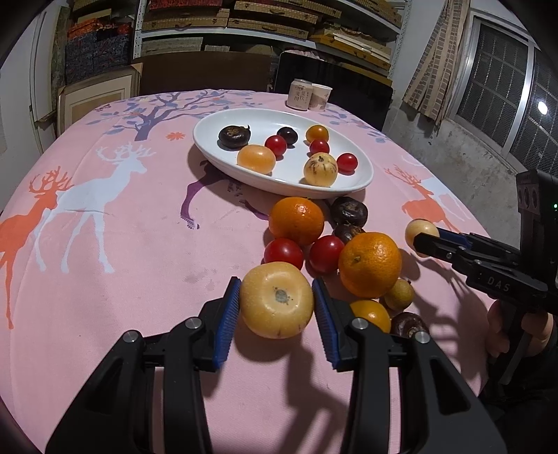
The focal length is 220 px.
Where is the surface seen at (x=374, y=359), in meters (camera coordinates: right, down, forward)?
(0.032, 0.042, 0.055)

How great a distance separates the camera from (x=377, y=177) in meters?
0.333

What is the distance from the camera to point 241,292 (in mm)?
109

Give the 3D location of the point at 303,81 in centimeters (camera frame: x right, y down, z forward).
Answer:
(7.9, -41.8, 49.7)

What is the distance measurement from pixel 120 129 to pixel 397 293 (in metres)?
0.489

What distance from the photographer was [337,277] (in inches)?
6.78

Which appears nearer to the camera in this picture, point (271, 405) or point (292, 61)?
point (271, 405)

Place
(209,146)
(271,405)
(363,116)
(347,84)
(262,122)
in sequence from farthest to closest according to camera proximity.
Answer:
1. (363,116)
2. (347,84)
3. (262,122)
4. (209,146)
5. (271,405)

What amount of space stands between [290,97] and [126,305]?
618 mm

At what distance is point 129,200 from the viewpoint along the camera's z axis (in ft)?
0.608

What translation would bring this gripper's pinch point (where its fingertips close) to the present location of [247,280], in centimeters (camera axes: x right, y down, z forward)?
(-1.5, -0.8, -1.9)

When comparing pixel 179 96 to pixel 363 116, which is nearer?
pixel 179 96

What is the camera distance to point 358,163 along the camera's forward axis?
30.0 centimetres

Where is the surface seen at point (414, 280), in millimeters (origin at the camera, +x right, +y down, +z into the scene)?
(145, 52, 186)

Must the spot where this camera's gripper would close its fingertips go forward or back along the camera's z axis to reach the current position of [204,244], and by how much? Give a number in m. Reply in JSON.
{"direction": "forward", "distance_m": 0.041}

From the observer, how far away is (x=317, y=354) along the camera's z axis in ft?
0.410

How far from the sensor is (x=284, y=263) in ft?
0.386

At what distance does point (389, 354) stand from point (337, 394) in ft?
0.241

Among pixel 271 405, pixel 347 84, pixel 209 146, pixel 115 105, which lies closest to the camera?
pixel 271 405

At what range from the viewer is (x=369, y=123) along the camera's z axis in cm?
151.1

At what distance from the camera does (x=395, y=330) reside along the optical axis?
126mm

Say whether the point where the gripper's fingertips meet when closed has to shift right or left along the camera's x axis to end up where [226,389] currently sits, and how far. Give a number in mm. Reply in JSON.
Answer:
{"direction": "left", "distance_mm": 29}

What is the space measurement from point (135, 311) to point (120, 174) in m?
0.185

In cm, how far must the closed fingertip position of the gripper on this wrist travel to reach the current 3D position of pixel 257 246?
5.7

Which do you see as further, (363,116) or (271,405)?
(363,116)

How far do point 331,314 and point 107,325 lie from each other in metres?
0.141

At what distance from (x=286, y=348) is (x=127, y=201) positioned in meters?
0.202
